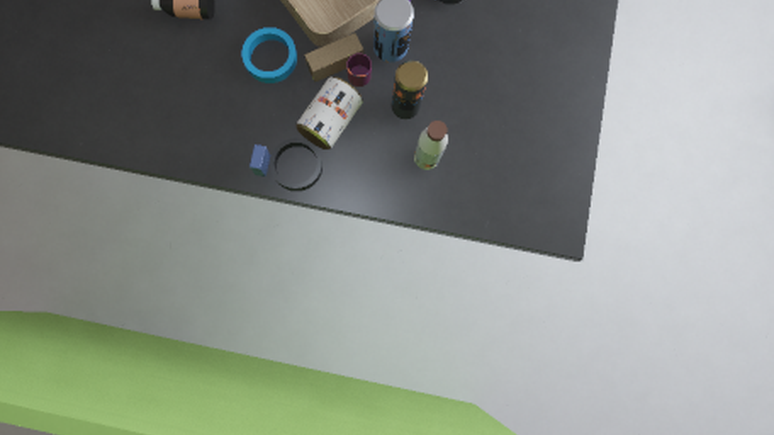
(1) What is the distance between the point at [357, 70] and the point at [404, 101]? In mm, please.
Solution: approx. 150 millimeters
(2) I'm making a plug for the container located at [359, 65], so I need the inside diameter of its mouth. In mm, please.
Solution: approx. 41 millimeters
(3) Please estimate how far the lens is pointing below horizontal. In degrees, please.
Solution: approx. 79°
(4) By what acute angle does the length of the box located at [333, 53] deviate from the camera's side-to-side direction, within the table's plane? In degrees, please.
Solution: approx. 25°
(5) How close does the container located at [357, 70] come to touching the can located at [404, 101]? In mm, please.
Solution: approx. 56 millimeters
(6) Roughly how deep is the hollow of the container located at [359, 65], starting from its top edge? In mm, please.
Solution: approx. 42 millimeters
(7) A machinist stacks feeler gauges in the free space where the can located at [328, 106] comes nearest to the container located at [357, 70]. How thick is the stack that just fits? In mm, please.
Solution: approx. 25 millimeters
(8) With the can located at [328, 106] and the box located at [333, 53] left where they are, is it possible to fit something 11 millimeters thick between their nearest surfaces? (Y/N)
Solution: Y
